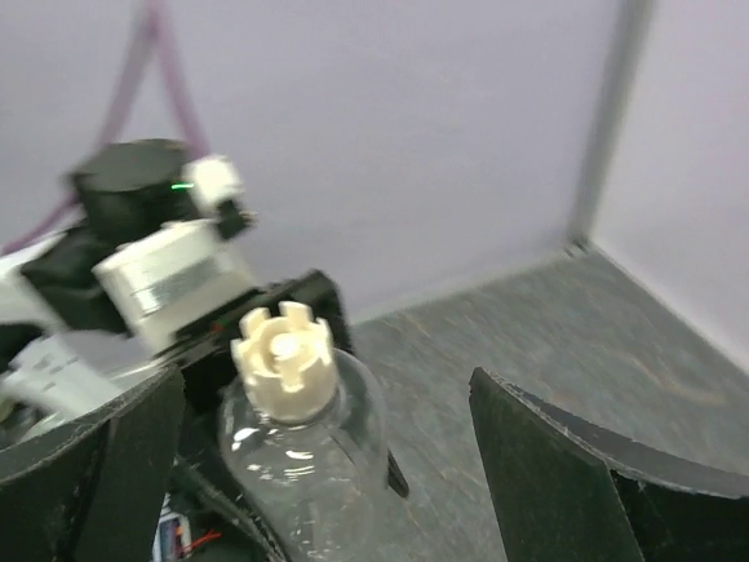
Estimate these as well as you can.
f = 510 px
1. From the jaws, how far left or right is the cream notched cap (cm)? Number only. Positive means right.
-1.4
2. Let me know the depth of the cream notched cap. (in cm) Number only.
16.0
